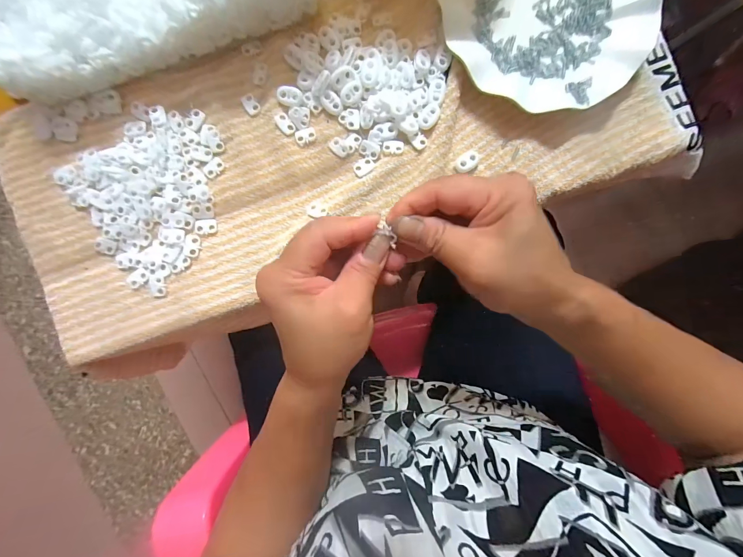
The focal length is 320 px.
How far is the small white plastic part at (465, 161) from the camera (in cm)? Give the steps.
Endpoints: (454, 161), (479, 161)
Physical span: about 2.2 cm
Span in pixels = 479 - 454 = 25 px
Distance = focal length * physical span / span in pixels = 320 * 2.2 / 25 = 28.2 cm
